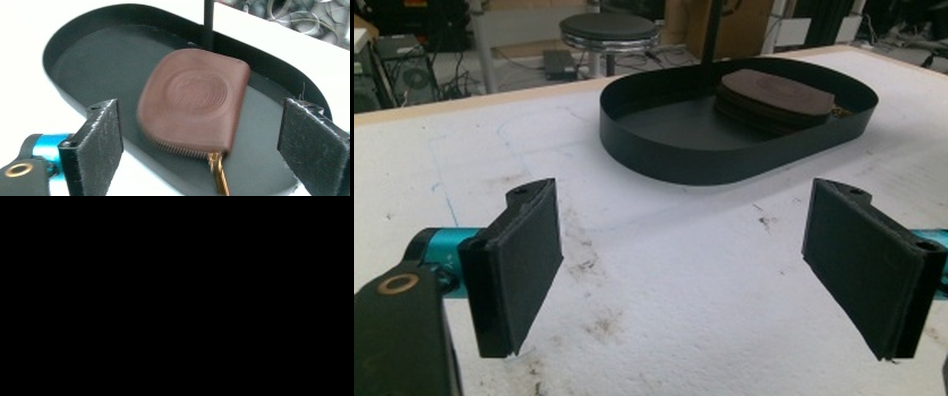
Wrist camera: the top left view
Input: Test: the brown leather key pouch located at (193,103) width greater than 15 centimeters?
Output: No.
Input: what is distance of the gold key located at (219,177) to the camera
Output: 18.7 centimeters.
